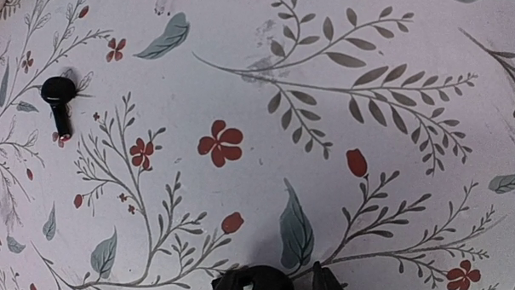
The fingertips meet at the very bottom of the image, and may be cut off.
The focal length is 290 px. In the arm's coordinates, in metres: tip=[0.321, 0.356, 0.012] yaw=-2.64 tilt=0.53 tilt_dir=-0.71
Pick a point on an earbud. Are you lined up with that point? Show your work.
Earbud: pixel (57, 89)
Where the gripper would land: (278, 279)
Offset right in the image ≈ -0.103 m
Offset up in the image ≈ 0.076 m
Image right, in the arm's axes = (cos(yaw), sin(yaw)) = (cos(-2.64), sin(-2.64)) = (-0.877, -0.481)
Image up, in the arm's axes = (-sin(yaw), cos(yaw)) = (0.481, -0.877)
Move = offset right × image right + offset up × image up = -0.103 × (-0.877, -0.481) + 0.076 × (0.481, -0.877) = (0.127, -0.017) m
New position = tip + move = (0.321, 0.356) + (0.127, -0.017) = (0.448, 0.339) m
Length of the move = √(0.127² + (-0.017)²) = 0.128 m
Lined up (within 0.02 m)? 0.128 ≥ 0.02, so no
